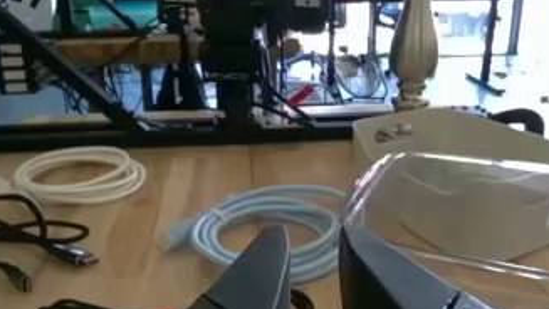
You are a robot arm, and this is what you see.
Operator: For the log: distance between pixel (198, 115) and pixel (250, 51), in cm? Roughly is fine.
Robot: 21 centimetres
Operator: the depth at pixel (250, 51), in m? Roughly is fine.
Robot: 0.71 metres
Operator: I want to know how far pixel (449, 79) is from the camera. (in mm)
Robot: 4699 millimetres
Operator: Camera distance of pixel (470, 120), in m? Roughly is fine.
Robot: 0.60 metres
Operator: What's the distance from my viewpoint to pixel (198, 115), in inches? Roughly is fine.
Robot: 35 inches
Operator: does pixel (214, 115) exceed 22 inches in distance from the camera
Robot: Yes
